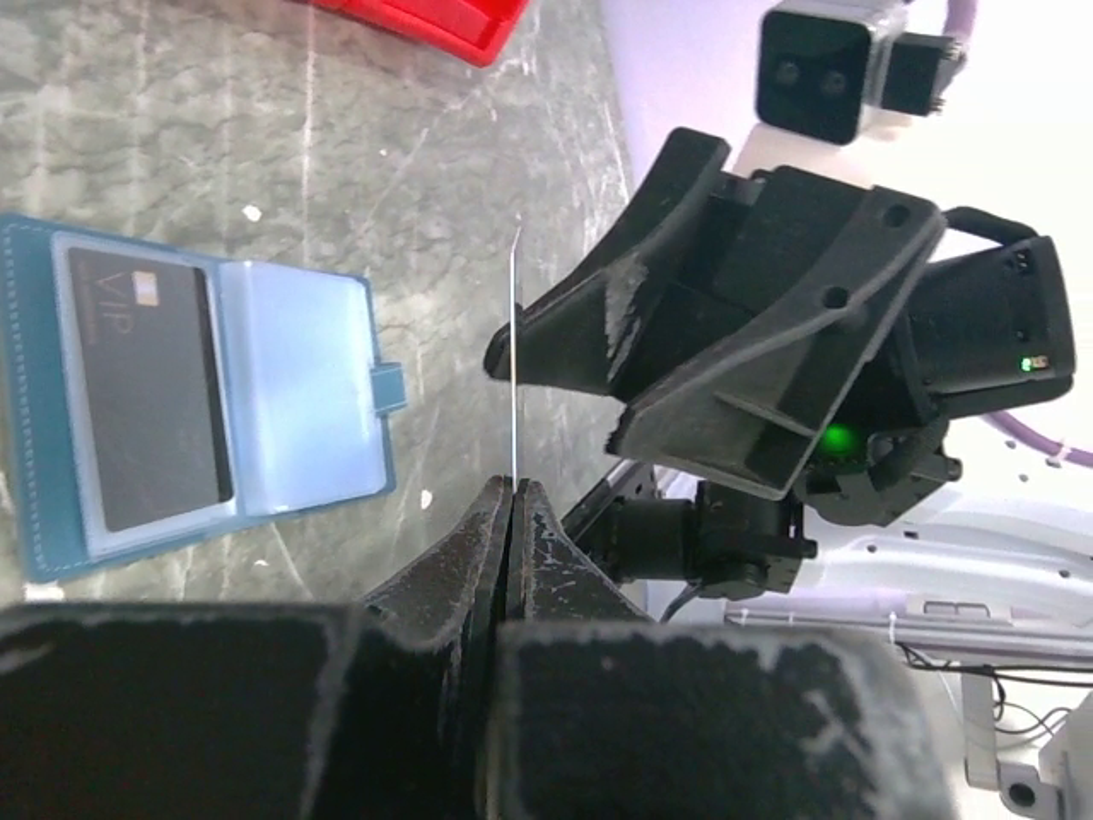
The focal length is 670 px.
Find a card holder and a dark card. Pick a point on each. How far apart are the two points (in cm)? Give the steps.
Card holder: pixel (198, 397), depth ~ 23.1 cm
Dark card: pixel (142, 308), depth ~ 21.5 cm
Gap in the image plane ~ 3.0 cm
Depth gap = 23.1 - 21.5 = 1.6 cm
Total distance = sqrt(gap in the image plane**2 + depth gap**2) = sqrt(3.0**2 + 1.6**2) = 3.4 cm
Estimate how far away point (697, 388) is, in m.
0.18
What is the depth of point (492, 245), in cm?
43.1
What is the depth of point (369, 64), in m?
0.34
